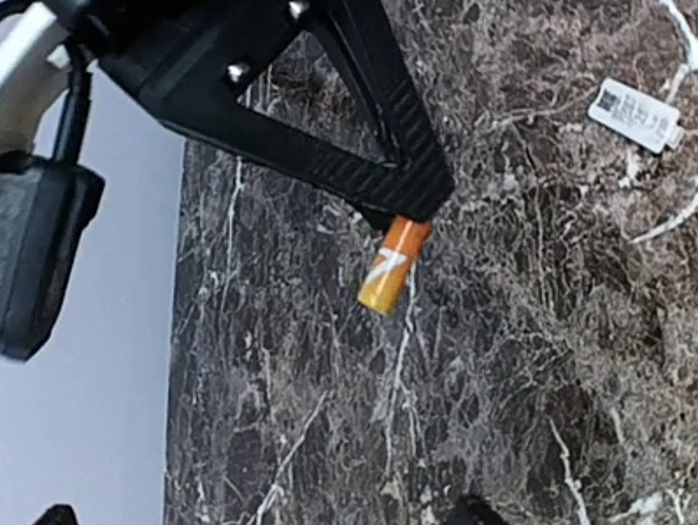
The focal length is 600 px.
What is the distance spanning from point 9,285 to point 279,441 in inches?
14.53

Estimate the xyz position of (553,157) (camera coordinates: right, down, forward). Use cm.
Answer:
(11.6, -5.7, 32.3)

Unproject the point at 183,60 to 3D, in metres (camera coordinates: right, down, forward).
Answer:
(-0.034, -0.042, 0.118)

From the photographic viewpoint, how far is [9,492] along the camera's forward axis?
521 millimetres

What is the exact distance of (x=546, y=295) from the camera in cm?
31.1

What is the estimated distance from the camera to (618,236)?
28.4 centimetres

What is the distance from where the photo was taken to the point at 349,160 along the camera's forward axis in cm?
14.0

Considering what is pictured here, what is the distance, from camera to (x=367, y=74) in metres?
0.143

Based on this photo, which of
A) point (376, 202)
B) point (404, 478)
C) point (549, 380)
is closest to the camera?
point (376, 202)

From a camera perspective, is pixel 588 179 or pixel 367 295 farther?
pixel 588 179

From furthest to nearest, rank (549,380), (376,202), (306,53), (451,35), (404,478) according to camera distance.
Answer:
(306,53), (451,35), (404,478), (549,380), (376,202)

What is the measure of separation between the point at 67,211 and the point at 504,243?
0.262 m

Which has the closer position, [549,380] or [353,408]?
[549,380]

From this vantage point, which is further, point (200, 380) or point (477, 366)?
point (200, 380)

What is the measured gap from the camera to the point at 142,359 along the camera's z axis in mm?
669

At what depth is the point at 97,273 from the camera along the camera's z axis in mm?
665

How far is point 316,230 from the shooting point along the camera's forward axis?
488 millimetres

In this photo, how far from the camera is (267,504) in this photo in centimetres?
45.6

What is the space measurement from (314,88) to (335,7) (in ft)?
1.366

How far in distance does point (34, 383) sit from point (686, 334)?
0.599 metres

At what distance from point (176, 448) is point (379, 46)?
21.88 inches

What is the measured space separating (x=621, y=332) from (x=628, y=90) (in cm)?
12.2

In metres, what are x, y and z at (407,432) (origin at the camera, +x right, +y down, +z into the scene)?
(0.038, 0.105, 0.365)
